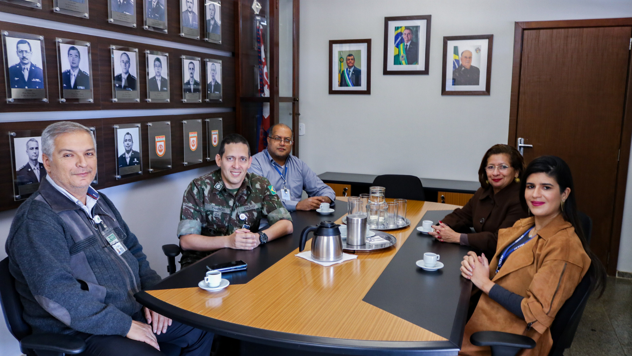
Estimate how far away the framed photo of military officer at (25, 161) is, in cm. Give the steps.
Opposite edges: (23, 130), (28, 196)
Physical span parallel to the image plane ≈ 33.8 cm
Span in pixels = √((28 - 23)² + (196 - 130)²) = 66 px
Focal length ≈ 460 px
Distance = focal length × physical span / span in pixels = 460 × 33.8 / 66 = 235.6 cm
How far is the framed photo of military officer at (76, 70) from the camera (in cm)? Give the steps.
Opposite edges: (73, 39), (76, 102)
Physical span parallel to the image plane ≈ 34.8 cm
Span in pixels = √((76 - 73)² + (102 - 39)²) = 63 px
Distance = focal length × physical span / span in pixels = 460 × 34.8 / 63 = 254.1 cm
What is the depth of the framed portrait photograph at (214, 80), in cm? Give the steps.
Opposite edges: (212, 58), (214, 102)
Physical span parallel to the image plane ≈ 35.3 cm
Span in pixels = √((214 - 212)² + (102 - 58)²) = 44 px
Distance = focal length × physical span / span in pixels = 460 × 35.3 / 44 = 369.0 cm
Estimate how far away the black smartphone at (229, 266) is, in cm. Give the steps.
Opposite edges: (206, 269), (246, 264)
Physical span parallel to the image plane ≈ 16.2 cm
Span in pixels = √((246 - 206)² + (269 - 264)²) = 40 px
Distance = focal length × physical span / span in pixels = 460 × 16.2 / 40 = 186.3 cm
